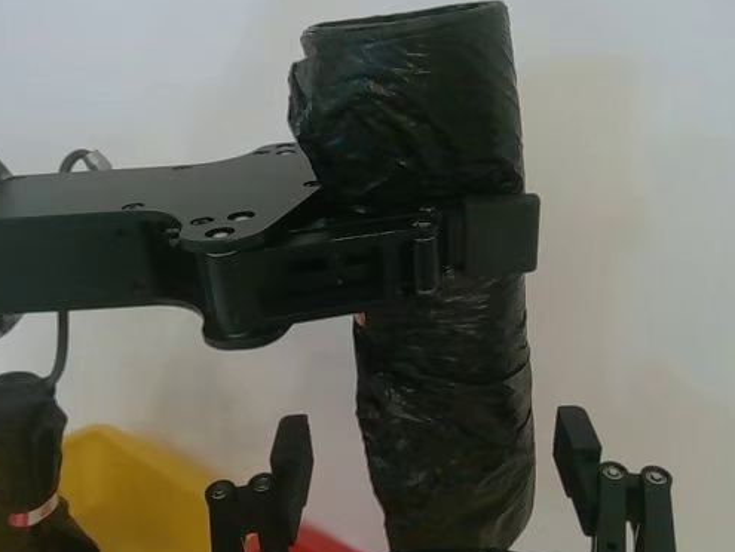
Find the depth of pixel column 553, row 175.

I'd say 0.253 metres.

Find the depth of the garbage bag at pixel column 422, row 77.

I'd say 0.122 metres.

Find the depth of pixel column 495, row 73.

I'd say 0.125 metres.

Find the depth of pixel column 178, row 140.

I'd say 0.382 metres.

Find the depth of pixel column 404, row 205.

I'd say 0.133 metres.

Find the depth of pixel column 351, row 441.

I'd say 0.350 metres.

